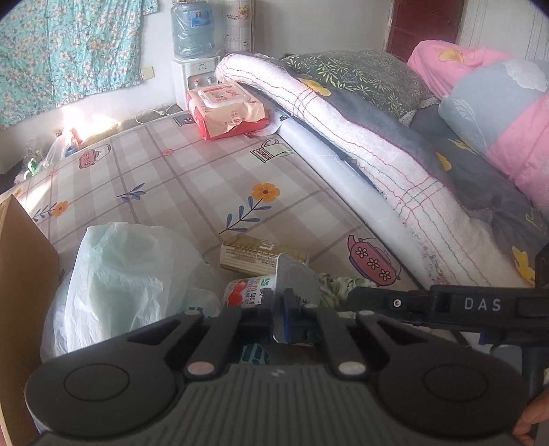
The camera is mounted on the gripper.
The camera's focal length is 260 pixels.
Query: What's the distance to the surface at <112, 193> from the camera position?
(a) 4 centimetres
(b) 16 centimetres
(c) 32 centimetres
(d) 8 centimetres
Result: c
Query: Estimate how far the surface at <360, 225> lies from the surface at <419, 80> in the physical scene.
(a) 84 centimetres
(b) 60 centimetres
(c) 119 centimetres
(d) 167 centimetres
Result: b
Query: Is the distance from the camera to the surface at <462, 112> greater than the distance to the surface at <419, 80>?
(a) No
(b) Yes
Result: a
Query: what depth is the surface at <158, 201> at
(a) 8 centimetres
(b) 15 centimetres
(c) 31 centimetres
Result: c
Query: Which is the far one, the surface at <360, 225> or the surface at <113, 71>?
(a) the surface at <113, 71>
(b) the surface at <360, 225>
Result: a
